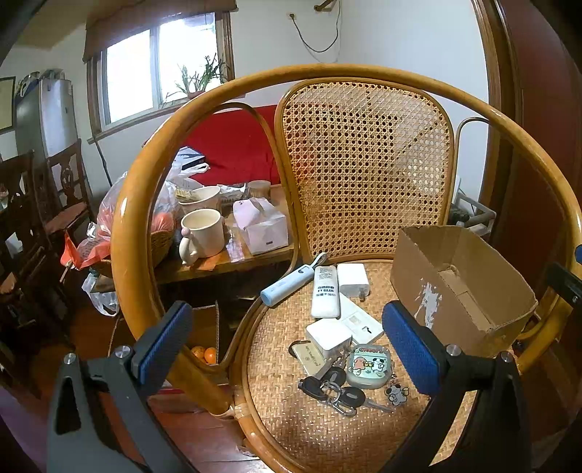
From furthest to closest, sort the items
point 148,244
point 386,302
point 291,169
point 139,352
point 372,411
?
point 291,169 > point 386,302 > point 372,411 > point 148,244 > point 139,352

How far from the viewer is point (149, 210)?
169mm

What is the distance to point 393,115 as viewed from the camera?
0.367 m

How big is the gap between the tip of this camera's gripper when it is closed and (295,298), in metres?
0.272

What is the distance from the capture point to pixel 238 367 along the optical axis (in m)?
0.270

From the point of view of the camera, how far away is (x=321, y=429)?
0.592 ft

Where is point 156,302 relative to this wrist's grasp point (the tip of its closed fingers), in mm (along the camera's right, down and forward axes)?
(-110, 19, 30)

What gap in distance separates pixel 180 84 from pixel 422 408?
7.975 feet

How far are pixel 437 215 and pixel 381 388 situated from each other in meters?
0.362

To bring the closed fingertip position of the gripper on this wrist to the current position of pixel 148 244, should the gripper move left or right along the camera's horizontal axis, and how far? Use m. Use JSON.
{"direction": "left", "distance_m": 0.118}

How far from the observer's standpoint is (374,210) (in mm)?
432

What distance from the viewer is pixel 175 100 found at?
5.365 feet

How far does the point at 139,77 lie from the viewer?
1.415 meters

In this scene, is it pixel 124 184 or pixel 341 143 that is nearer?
pixel 124 184

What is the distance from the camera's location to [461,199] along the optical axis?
852mm

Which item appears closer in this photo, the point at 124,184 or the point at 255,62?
the point at 124,184

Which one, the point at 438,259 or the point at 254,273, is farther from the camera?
the point at 254,273

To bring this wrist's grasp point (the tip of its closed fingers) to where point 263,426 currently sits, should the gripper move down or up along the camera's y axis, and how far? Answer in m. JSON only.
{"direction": "down", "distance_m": 0.181}

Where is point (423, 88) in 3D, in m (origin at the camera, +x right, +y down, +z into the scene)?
(0.289, -0.320, 0.332)

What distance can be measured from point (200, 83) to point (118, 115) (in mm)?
963

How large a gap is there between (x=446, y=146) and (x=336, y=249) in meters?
0.337

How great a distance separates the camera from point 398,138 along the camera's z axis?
1.237 ft

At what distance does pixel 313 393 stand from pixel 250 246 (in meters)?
0.346

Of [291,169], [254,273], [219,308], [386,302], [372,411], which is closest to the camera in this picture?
[372,411]

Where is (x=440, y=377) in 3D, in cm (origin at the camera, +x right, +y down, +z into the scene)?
(5.2, 4.7, 5.2)

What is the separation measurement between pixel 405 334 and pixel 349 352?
0.222 m

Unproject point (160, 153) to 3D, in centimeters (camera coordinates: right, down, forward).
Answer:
(-13.1, -8.7, 19.3)
